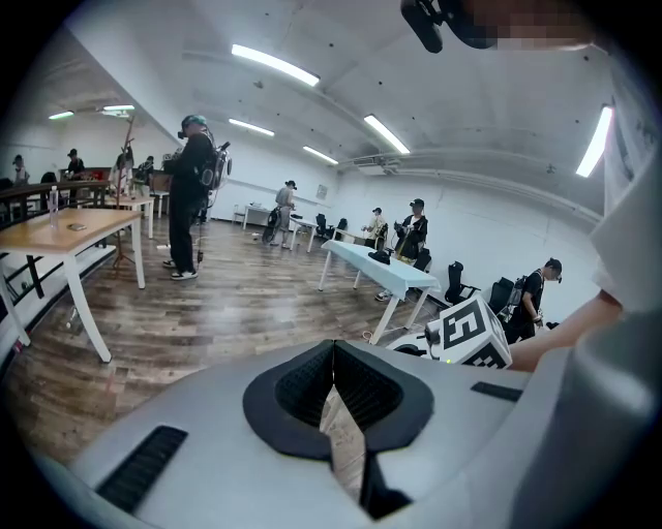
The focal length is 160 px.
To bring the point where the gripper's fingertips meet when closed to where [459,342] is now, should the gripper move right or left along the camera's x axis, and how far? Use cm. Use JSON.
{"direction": "right", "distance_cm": 12.4}

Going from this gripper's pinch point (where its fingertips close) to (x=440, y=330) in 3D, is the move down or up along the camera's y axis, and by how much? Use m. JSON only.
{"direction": "down", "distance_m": 0.030}

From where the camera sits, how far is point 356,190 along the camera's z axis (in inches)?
218.83

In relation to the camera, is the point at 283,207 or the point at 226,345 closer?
the point at 226,345

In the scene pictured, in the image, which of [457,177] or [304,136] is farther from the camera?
[304,136]

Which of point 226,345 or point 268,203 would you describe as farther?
point 268,203

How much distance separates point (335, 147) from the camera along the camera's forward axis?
175.20 inches

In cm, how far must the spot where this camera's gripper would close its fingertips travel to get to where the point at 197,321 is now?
150.9

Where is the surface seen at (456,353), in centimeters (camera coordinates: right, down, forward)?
(12.3, 9.0, 11.9)

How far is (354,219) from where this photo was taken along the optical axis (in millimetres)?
5522

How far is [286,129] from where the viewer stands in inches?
150.69

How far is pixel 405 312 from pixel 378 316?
0.66m

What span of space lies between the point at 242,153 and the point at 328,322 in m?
5.87

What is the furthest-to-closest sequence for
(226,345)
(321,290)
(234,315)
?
(321,290)
(234,315)
(226,345)

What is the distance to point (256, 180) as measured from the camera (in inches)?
188.11

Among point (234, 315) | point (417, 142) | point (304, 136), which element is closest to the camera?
point (234, 315)

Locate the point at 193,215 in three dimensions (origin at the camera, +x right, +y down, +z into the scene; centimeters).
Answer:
(-147.0, -51.5, 130.0)

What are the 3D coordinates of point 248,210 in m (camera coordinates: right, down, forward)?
(-3.016, -1.933, 5.080)

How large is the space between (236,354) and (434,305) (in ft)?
11.66

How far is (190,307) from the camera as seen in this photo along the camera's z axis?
43.67 inches

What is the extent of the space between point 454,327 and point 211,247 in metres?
3.34

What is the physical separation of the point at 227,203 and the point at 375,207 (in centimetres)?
505.1

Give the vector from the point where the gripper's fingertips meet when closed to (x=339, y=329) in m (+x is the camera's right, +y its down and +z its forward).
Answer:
(0.068, 0.639, 1.470)

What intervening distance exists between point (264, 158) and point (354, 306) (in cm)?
563.3

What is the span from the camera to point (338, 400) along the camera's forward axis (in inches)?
33.55

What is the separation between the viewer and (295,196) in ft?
18.67

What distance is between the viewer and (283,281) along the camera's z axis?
2.21 metres
